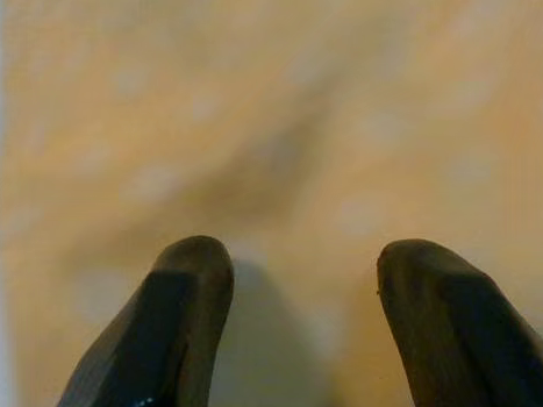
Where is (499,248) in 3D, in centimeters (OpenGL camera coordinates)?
(5.0, -1.0, -10.2)

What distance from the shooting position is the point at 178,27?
0.584ft

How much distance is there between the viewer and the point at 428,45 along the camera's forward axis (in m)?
0.13

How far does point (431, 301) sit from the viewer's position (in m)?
0.08

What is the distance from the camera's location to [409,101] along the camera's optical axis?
0.13m

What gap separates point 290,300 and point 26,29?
19.0 cm

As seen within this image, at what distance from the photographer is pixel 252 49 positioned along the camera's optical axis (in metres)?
0.16

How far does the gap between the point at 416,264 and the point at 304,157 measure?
0.05 metres

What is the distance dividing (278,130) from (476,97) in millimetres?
53

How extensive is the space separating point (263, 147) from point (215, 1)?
78 millimetres

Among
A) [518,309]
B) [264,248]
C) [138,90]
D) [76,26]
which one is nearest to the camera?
[518,309]

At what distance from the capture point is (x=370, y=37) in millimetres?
145

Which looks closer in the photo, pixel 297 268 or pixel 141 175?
pixel 297 268

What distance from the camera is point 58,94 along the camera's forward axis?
0.588ft

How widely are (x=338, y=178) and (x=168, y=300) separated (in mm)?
65

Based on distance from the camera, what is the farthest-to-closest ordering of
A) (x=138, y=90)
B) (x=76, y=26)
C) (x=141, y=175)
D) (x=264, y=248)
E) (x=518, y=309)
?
(x=76, y=26)
(x=138, y=90)
(x=141, y=175)
(x=264, y=248)
(x=518, y=309)

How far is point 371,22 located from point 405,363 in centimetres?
10.5

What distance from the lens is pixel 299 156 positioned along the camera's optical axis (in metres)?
0.13

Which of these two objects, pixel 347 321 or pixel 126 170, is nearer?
pixel 347 321

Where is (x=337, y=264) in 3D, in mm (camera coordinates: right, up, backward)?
(16, -14, -110)

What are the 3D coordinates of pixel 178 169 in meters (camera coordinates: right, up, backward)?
(-0.027, 0.010, -0.138)

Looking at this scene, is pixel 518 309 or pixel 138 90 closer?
pixel 518 309

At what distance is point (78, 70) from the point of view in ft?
0.60
